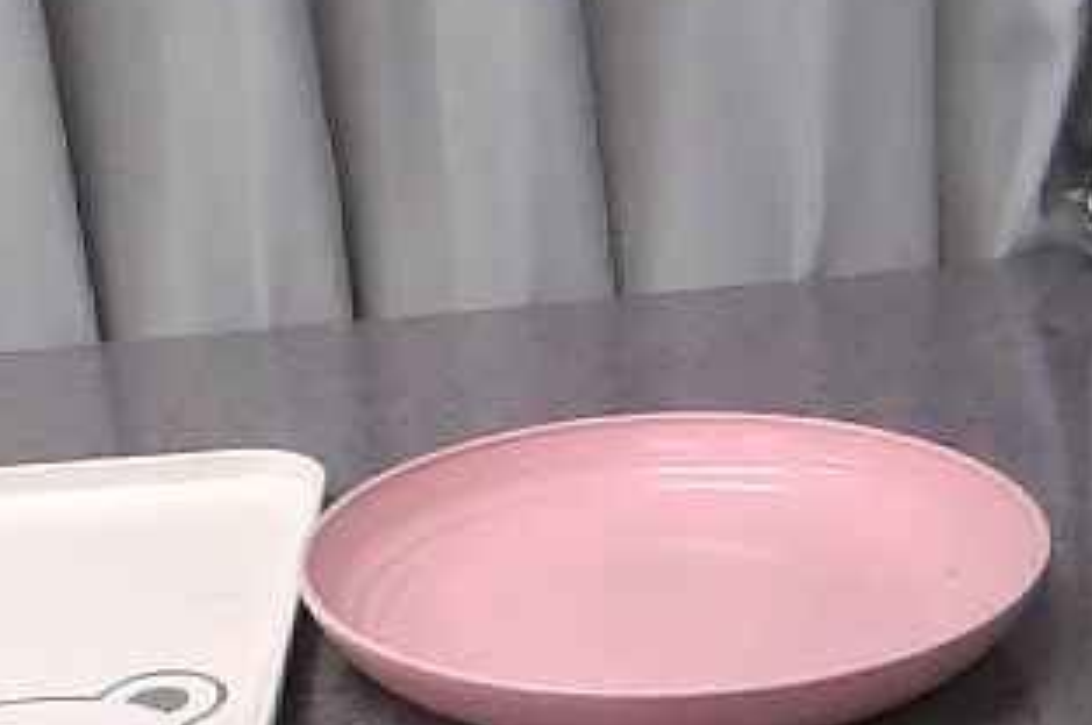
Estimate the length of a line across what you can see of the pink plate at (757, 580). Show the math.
Real size ≈ 18.7 cm
Edges: (305, 580), (1034, 580)
Size in pixels = 1034 − 305 = 729 px
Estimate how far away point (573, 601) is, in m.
0.48
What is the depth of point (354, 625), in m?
0.47
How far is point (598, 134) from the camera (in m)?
0.83
